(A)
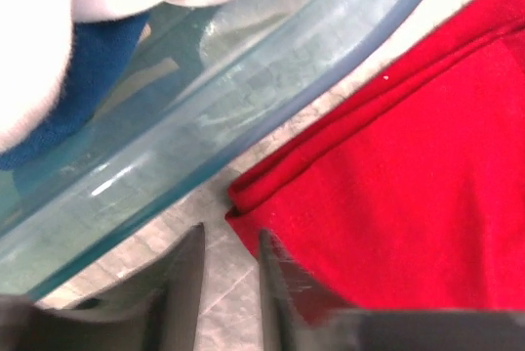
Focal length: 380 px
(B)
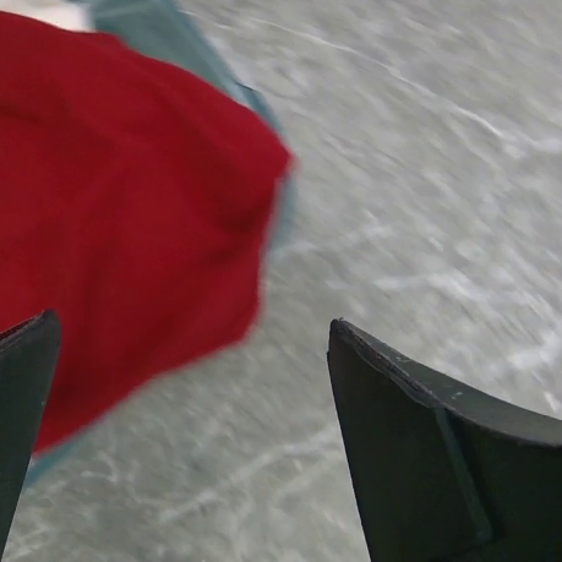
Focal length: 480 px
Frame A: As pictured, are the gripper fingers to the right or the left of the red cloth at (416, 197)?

Left

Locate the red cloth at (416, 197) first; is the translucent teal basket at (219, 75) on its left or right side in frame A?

Left

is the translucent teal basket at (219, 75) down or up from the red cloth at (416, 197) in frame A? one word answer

Up

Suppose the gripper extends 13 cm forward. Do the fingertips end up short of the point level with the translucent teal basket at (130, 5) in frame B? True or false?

True

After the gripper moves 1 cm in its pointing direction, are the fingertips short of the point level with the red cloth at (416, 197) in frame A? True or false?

True

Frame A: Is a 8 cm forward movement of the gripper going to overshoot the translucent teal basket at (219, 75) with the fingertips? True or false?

True

